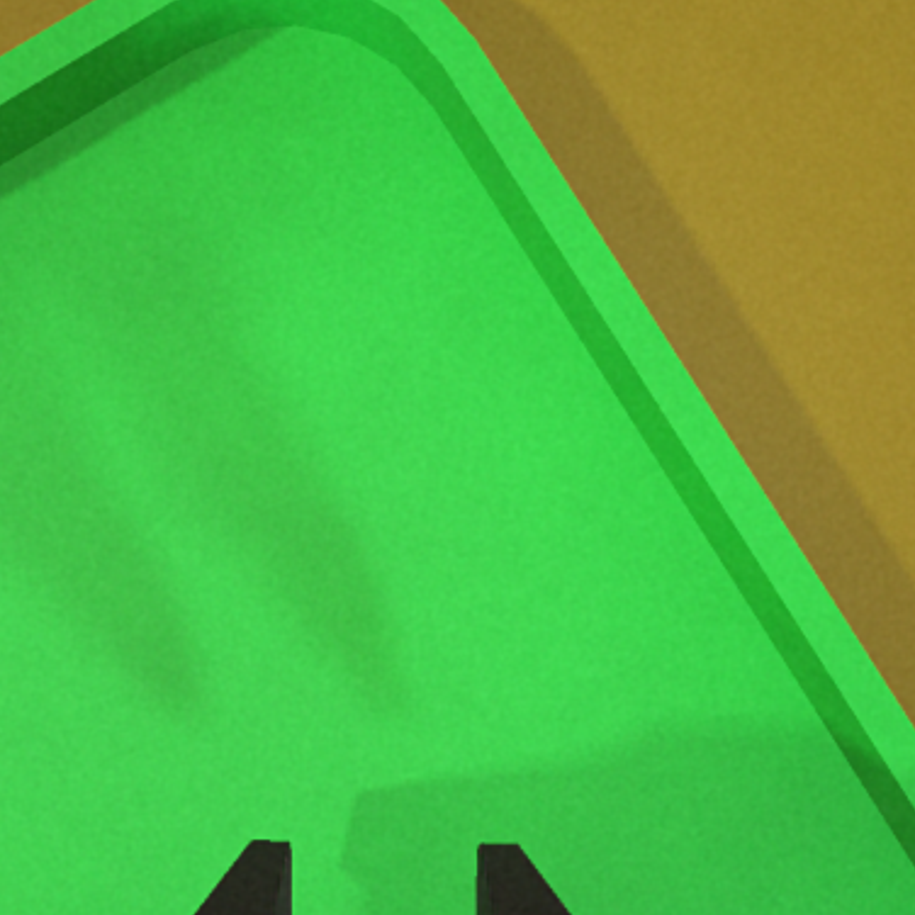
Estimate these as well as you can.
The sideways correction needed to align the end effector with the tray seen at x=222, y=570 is 0.02 metres to the left.
